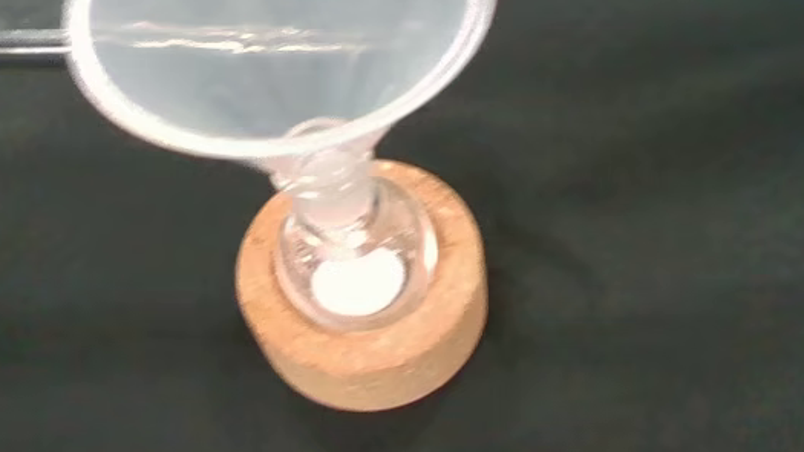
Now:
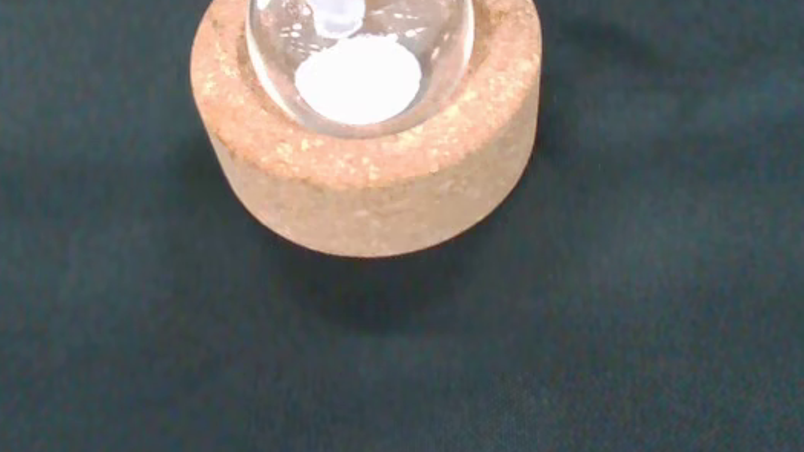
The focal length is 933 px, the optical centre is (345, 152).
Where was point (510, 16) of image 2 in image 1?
[461, 245]
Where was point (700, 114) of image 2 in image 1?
[605, 308]
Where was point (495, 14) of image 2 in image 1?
[450, 243]
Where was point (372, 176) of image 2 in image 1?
[359, 366]
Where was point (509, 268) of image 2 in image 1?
[458, 424]
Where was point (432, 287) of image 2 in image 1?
[403, 436]
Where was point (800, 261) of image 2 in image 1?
[661, 429]
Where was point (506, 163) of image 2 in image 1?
[456, 350]
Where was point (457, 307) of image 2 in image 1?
out of view
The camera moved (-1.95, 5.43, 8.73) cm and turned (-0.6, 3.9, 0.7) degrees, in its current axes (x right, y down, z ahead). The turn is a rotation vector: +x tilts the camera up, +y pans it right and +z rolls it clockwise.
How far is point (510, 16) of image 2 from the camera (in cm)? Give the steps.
Match in image 1: (461, 245)
Lens distortion: small
Corrected for the turn = (461, 245) rotated by (0.6, -3.9, -0.7) degrees = (398, 234)
Shift in y = 234 - 16 = 218 px
Pixels from centre = 234 - 152 = 82 px
Depth = (focal length × move down - pixels from centre × move ahead) / shift = (933 × 5.43 - 82 × 8.73) / 218 = (5066.19 - 715.86) / 218 = 4350.33 / 218 = 20.0 cm
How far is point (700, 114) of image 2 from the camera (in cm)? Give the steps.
Match in image 1: (605, 308)
Lens distortion: small
Corrected for the turn = (605, 308) rotated by (0.6, -3.9, -0.7) degrees = (539, 293)
Shift in y = 293 - 114 = 179 px
Pixels from centre = 293 - 152 = 141 px
Depth = (focal length × move down - pixels from centre × move ahead) / shift = (933 × 5.43 - 141 × 8.73) / 179 = (5066.19 - 1230.93) / 179 = 3835.26 / 179 = 21.4 cm
